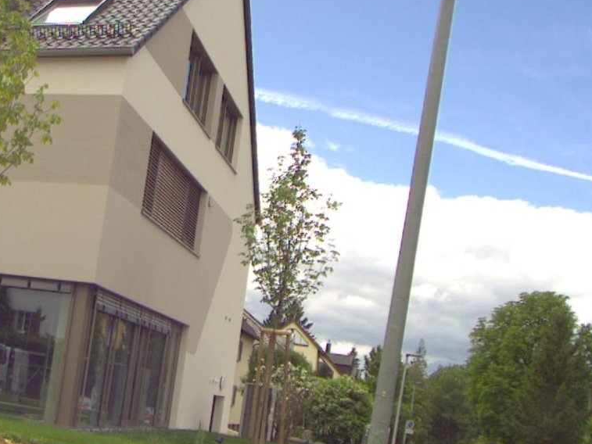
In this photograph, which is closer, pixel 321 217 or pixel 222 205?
pixel 321 217

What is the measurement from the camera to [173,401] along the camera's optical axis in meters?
19.7

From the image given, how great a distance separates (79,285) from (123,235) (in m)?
1.50

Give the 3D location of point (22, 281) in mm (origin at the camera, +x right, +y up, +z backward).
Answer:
(-5217, -1012, -14241)

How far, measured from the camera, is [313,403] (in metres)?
37.4

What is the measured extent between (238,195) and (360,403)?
16.3 m

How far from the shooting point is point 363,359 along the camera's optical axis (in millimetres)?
77205

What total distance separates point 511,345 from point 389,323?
61.6m

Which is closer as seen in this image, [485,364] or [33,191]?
[33,191]

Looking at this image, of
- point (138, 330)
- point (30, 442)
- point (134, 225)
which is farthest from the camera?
point (138, 330)

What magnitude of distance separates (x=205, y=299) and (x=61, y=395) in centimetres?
800

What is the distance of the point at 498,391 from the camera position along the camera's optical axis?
7013 centimetres

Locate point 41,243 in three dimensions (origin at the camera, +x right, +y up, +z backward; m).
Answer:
(-4.80, -0.32, -14.23)

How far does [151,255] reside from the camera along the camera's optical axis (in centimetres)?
1676

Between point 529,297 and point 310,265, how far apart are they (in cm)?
6237

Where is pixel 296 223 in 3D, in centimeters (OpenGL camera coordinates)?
(-4, -5, -1636)

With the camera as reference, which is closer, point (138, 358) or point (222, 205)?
point (138, 358)

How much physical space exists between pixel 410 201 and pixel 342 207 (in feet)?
8.57

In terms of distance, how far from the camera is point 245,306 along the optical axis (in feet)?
85.9

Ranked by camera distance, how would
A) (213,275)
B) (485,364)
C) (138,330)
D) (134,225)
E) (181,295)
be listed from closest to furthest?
(134,225) → (138,330) → (181,295) → (213,275) → (485,364)

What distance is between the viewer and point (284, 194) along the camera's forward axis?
15432 mm

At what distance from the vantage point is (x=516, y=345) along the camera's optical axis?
2858 inches

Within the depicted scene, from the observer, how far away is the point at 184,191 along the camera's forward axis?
19.6 metres
